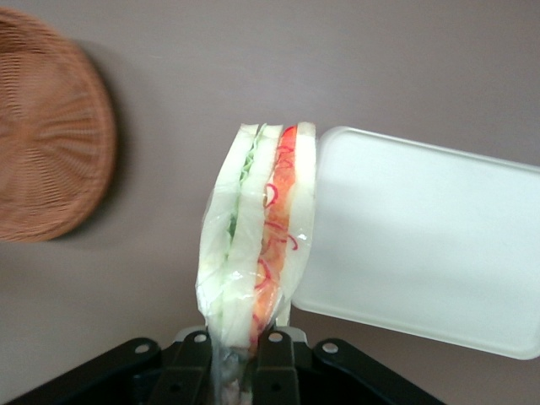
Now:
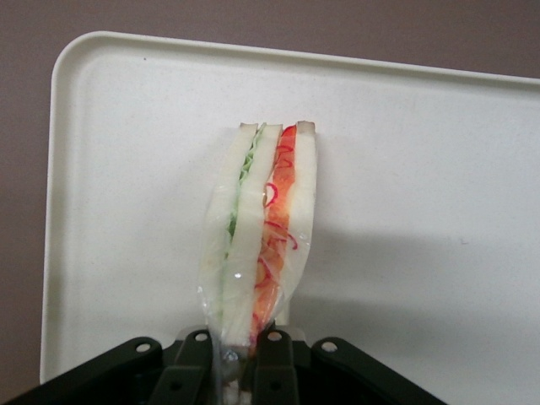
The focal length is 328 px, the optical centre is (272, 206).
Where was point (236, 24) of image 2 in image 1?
[412, 126]
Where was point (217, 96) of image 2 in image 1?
[396, 160]
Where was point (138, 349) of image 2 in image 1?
on the gripper
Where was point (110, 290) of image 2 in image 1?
[326, 247]
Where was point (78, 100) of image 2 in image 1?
[327, 155]
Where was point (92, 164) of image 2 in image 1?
[328, 186]
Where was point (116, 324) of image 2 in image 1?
[326, 264]
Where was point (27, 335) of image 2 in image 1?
hidden
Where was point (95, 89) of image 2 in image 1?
[337, 150]
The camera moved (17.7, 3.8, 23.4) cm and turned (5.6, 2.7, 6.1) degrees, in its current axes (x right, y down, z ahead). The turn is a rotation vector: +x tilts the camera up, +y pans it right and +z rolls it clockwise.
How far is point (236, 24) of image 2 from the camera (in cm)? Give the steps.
Same point in image 1: (412, 126)
Lens distortion: small
Without the rotation = (412, 126) rotated by (-5.6, -2.7, -6.1) degrees = (384, 147)
Parallax in x = 384 - 236 = 148 px
Pixels from centre = 384 - 272 = 112 px
Depth = (focal length * move right - pixels from centre * move ahead) / parallax = (328 * 17.7 - 112 * 23.4) / 148 = (5805.6 - 2620.8) / 148 = 3184.8 / 148 = 21.5 cm
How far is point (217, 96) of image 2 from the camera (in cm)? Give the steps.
Same point in image 1: (396, 160)
Lens distortion: small
Without the rotation = (396, 160) rotated by (-5.6, -2.7, -6.1) degrees = (374, 181)
Parallax in x = 374 - 217 = 157 px
Pixels from centre = 374 - 272 = 102 px
Depth = (focal length * move right - pixels from centre * move ahead) / parallax = (328 * 17.7 - 102 * 23.4) / 157 = (5805.6 - 2386.8) / 157 = 3418.8 / 157 = 21.8 cm
